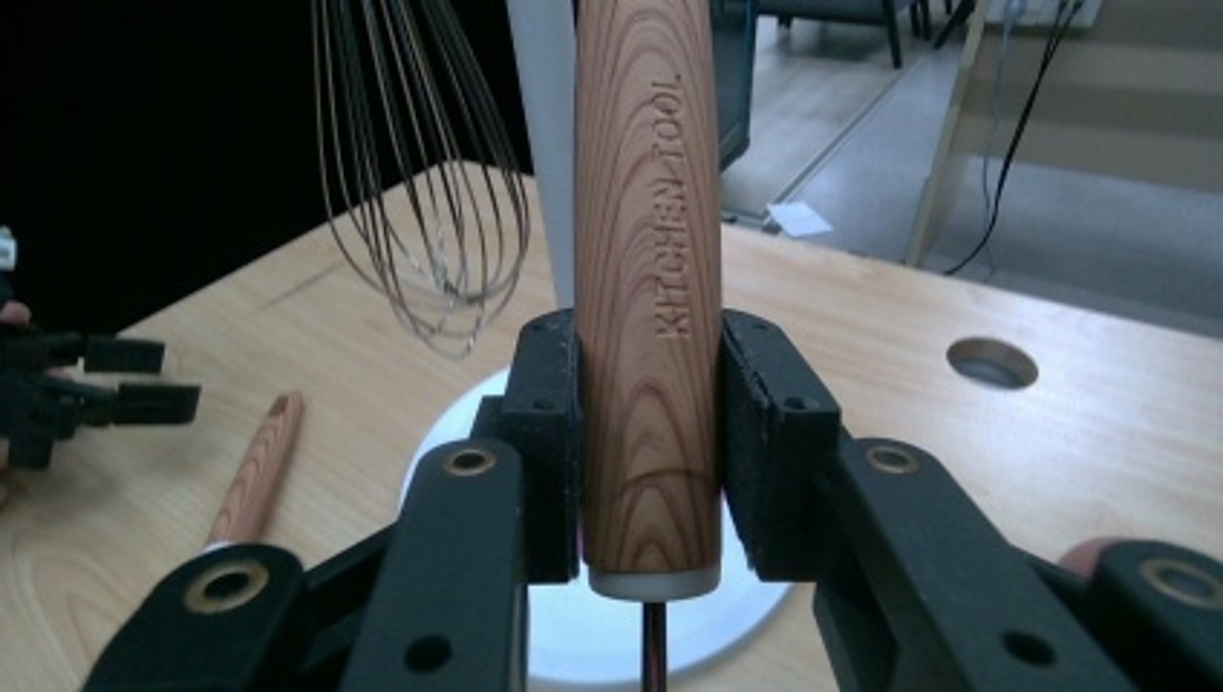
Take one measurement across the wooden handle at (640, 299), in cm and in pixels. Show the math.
Actual span ≈ 2.2 cm
Edges: (575, 299), (719, 299)
Apparent span = 719 − 575 = 144 px
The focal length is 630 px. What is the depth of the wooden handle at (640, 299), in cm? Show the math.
Depth = focal length × actual span / apparent span = 630 × 2.2 / 144 = 9.6 cm
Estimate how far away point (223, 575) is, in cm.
5.8
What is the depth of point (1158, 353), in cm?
37.8
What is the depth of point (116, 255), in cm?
102.6
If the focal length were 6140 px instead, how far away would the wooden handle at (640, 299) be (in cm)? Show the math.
Depth = focal length × actual span / apparent span = 6140 × 2.2 / 144 = 93.8 cm
